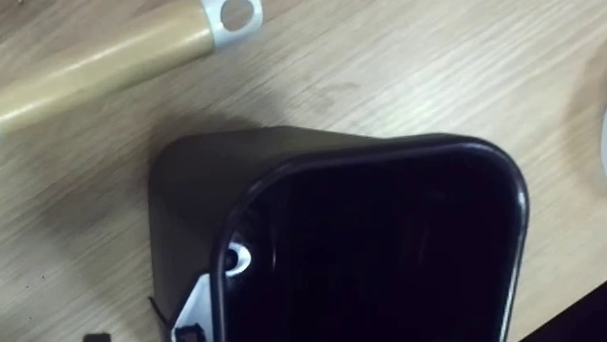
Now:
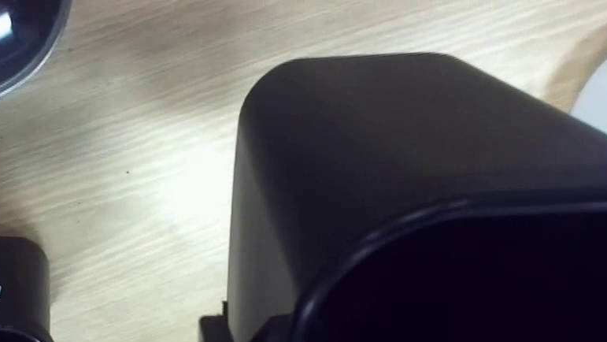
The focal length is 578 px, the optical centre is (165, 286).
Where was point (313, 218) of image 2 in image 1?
moved
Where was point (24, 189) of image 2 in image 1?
out of view
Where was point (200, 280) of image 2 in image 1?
out of view
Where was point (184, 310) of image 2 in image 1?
out of view
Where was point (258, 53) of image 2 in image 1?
hidden
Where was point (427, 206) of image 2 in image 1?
moved
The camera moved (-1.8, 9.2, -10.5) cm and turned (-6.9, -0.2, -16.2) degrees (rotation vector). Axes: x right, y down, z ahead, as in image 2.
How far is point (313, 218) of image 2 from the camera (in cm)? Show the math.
Match in image 1: it moved, so can't triangulate
Estimated depth ≈ 14.4 cm
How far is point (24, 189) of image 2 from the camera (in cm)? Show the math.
Match in image 1: out of view, so can't triangulate
Estimated depth ≈ 49.2 cm
